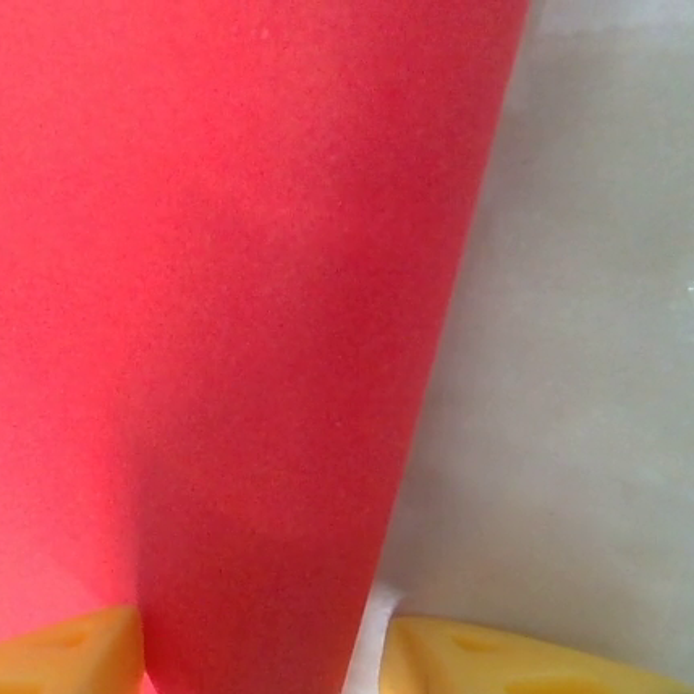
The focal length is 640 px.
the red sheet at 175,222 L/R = left
